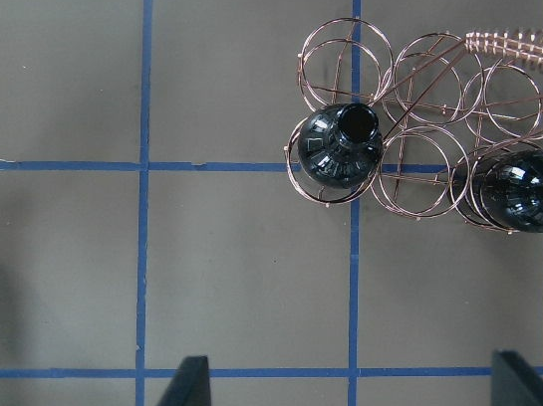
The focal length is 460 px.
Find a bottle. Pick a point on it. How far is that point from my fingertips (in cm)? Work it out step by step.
Where the fingertips would meet: pixel (347, 363), depth ≈ 16.0 cm
Bottle: pixel (341, 137), depth ≈ 28.6 cm
Ahead = object depth - fingertip depth = 28.6 - 16.0 = 12.6 cm
Right of the fingertips ≈ 0.4 cm
Down from the fingertips ≈ -9.3 cm
Total distance = sqrt(ahead^2 + right^2 + down^2) = sqrt(12.6^2 + 0.4^2 + (-9.3)^2) = 15.7 cm
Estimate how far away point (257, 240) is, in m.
0.533
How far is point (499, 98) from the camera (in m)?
0.545
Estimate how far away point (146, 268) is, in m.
0.528
